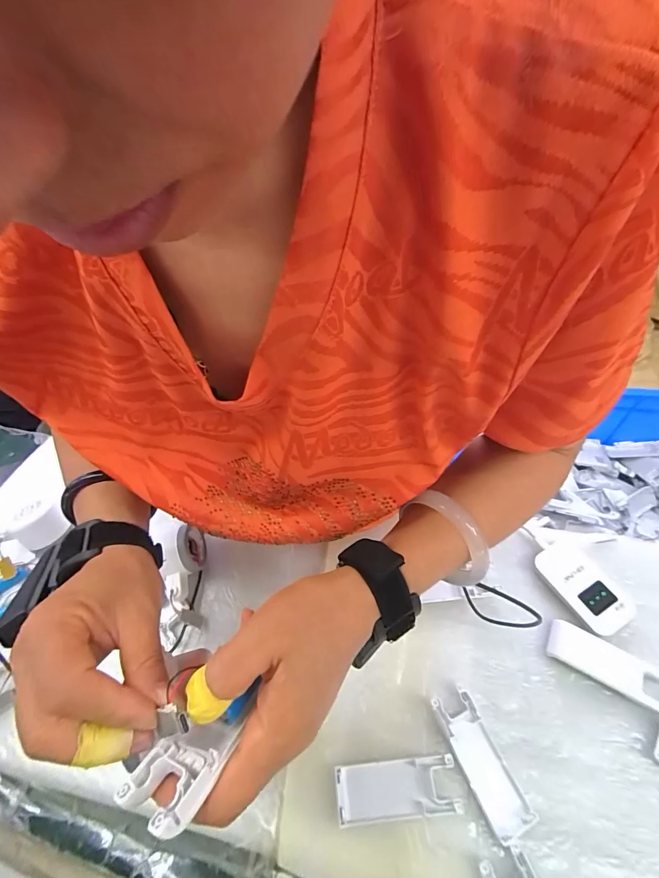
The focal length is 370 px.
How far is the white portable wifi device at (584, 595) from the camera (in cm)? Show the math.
Edges: (544, 547), (622, 629)
Real size ≈ 12.9 cm
Size in pixels = √((622 - 544)² + (629 - 547)²) = 113 px
Distance from the camera = focal length · real size / size in pixels = 370 · 12.9 / 113 = 42.2 cm
